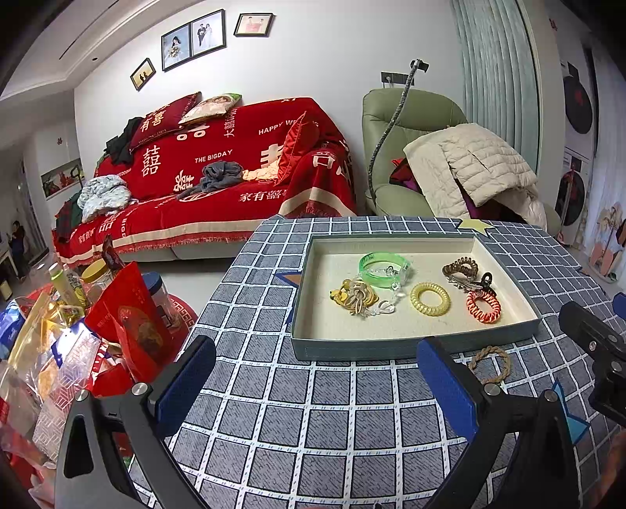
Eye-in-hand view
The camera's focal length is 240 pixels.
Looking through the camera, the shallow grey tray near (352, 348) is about 21.3 centimetres away.
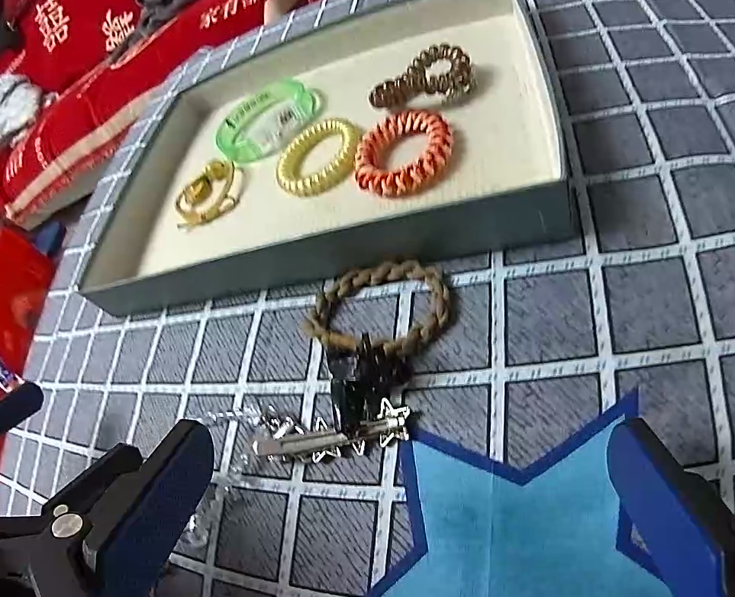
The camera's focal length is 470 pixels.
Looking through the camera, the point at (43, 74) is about 165.7 centimetres away.
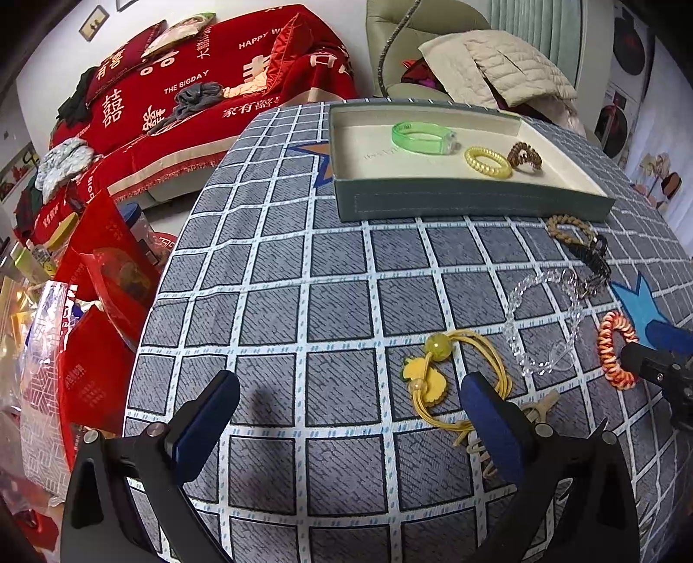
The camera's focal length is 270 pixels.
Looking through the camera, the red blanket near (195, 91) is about 84.7 centimetres away.
